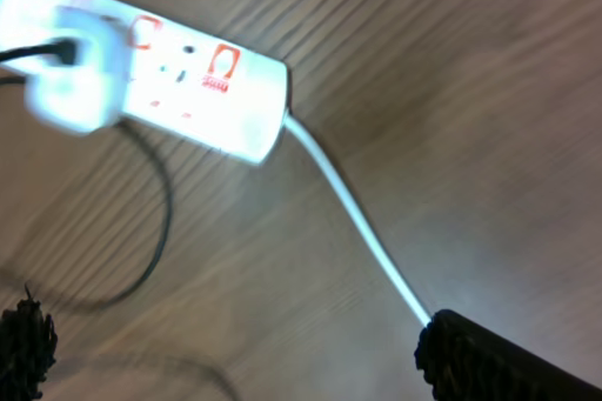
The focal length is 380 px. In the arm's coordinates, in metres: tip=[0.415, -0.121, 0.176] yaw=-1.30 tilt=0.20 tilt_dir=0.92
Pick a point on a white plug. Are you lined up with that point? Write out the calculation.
White plug: pixel (75, 91)
Going straight down, the gripper lands at: (278, 167)
Offset right in the picture: about -0.115 m
Offset up in the picture: about 0.053 m
Picture right, in the arm's axes = (cos(yaw), sin(yaw)) = (cos(-1.30), sin(-1.30)) = (0.267, -0.964)
Picture up, in the arm's axes = (-sin(yaw), cos(yaw)) = (0.964, 0.267)
Move = offset right * picture right + offset up * picture up = -0.115 * (0.267, -0.964) + 0.053 * (0.964, 0.267) = (0.020, 0.125) m
Goal = tip + move = (0.415, -0.121) + (0.020, 0.125) = (0.435, 0.004) m
Distance to move = sqrt(0.020^2 + 0.125^2) = 0.127 m
Lined up (within 0.02 m)? 0.127 >= 0.02, so no
